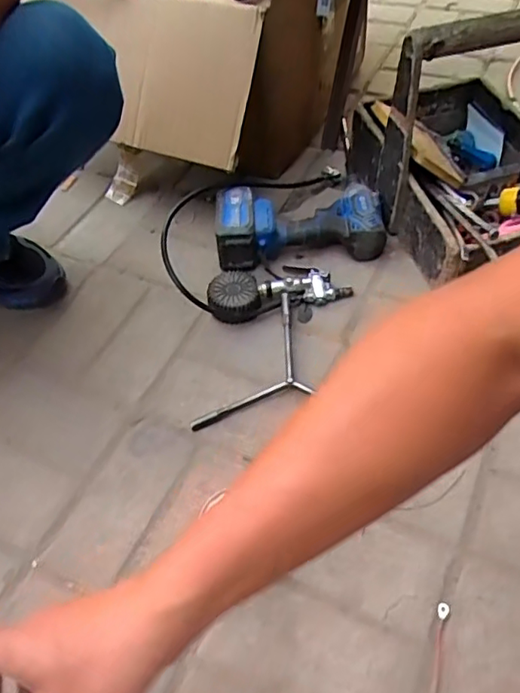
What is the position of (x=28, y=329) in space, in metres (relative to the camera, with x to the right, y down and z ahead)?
(-0.328, -0.024, 0.784)

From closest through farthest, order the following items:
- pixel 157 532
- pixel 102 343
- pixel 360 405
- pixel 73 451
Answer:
pixel 360 405 → pixel 157 532 → pixel 73 451 → pixel 102 343

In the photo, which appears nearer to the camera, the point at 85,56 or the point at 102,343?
the point at 85,56

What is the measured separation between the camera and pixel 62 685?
26.8cm

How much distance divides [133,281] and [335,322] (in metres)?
0.309

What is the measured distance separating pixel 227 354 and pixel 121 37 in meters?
0.479

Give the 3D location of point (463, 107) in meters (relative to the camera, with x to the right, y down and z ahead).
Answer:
(0.328, -0.386, 0.906)

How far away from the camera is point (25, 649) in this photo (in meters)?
0.282

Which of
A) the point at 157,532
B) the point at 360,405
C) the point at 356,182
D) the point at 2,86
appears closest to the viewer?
the point at 360,405

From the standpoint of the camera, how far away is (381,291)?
2.577 feet

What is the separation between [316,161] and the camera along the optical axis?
1004mm

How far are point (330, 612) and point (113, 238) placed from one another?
2.153 ft

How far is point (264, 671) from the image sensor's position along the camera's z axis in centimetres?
51.8

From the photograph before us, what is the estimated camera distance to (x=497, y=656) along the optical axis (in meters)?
0.516

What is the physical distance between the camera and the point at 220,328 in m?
0.769

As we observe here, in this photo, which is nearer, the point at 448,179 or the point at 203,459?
the point at 203,459

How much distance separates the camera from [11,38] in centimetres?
53.7

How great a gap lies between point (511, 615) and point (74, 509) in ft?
1.510

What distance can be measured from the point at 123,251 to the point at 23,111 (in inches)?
14.91

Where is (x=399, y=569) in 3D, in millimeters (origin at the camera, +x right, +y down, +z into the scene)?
(138, 220, 555)

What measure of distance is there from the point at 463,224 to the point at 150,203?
517 mm

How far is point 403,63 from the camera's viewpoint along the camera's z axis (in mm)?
678
